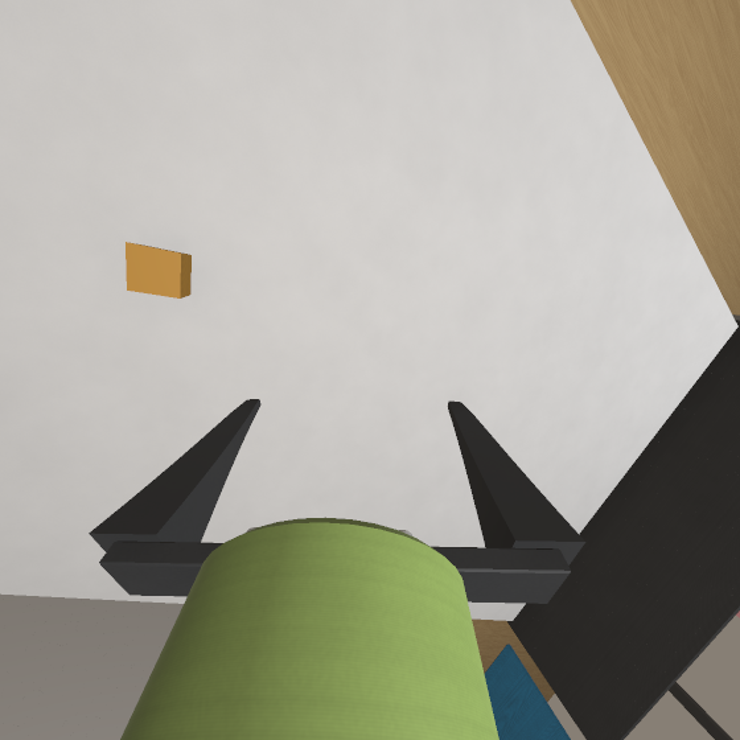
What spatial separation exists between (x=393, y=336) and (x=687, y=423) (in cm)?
59.3

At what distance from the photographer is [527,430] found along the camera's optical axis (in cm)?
41.6

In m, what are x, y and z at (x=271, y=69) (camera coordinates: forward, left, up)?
(0.202, 0.069, 0.212)

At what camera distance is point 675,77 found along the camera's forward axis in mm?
1156

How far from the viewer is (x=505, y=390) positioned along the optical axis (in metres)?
0.376

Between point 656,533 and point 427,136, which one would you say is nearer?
point 427,136

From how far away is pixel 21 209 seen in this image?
18.5cm

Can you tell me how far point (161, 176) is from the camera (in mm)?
202

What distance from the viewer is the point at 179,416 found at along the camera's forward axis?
25.7 centimetres

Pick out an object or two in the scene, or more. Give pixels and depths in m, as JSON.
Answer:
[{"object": "cube", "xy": [157, 271], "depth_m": 0.193}]

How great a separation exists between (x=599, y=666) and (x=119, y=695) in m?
1.332

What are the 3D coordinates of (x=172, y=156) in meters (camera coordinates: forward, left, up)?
(0.200, 0.138, 0.149)

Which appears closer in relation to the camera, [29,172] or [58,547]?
[29,172]

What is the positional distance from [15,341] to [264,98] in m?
0.250

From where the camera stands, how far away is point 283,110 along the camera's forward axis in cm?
21.1

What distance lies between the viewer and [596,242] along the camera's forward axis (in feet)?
1.130

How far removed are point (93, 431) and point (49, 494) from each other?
6.9 centimetres

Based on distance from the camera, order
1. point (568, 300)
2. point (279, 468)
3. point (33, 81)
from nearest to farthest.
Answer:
point (33, 81) → point (279, 468) → point (568, 300)
